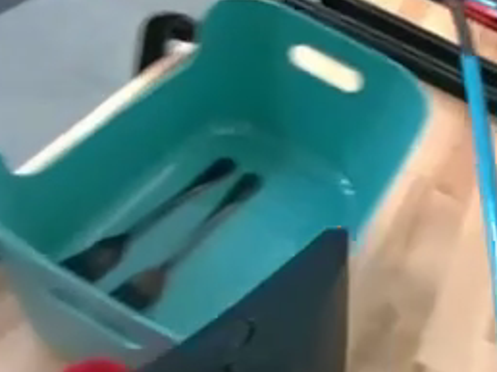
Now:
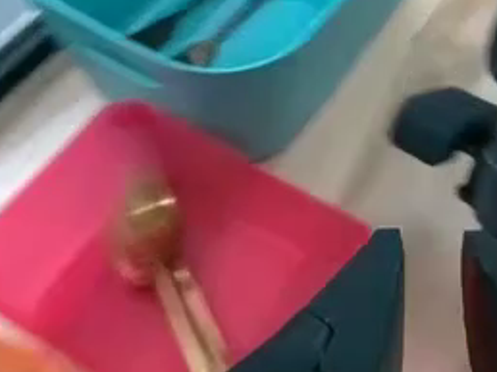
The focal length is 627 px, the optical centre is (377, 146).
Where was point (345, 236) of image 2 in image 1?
out of view
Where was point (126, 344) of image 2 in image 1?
out of view
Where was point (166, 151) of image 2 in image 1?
out of view
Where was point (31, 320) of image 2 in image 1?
out of view
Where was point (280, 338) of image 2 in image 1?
on the gripper
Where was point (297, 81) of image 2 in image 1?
hidden
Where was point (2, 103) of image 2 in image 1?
out of view
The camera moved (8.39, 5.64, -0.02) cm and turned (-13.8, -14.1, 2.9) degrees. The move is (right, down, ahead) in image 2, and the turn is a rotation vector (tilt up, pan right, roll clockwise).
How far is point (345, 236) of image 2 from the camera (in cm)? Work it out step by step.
Match in image 1: out of view, so can't triangulate
Depth ≈ 33.2 cm
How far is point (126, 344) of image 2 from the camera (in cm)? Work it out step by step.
Match in image 1: out of view, so can't triangulate
Depth ≈ 33.6 cm
